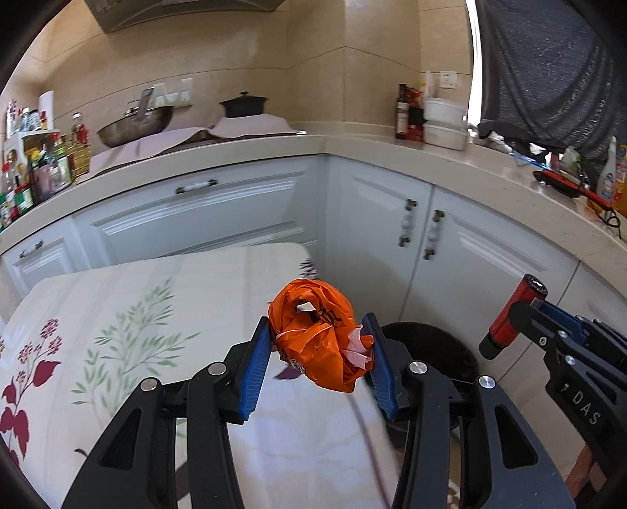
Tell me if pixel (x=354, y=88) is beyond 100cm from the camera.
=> no
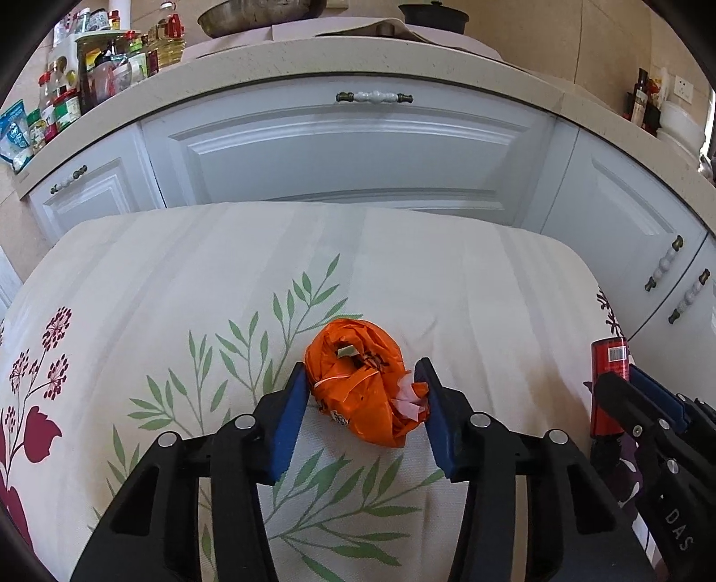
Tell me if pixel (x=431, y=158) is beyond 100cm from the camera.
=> no
